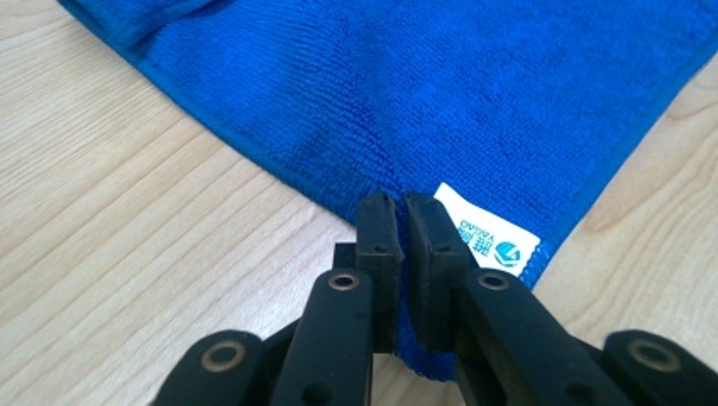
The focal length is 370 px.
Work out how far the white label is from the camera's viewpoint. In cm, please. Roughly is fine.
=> 10
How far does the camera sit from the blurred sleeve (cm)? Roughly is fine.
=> Not in the image.
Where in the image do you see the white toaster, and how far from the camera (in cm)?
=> No white toaster in this image.
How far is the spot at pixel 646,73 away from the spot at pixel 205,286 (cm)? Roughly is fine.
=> 16
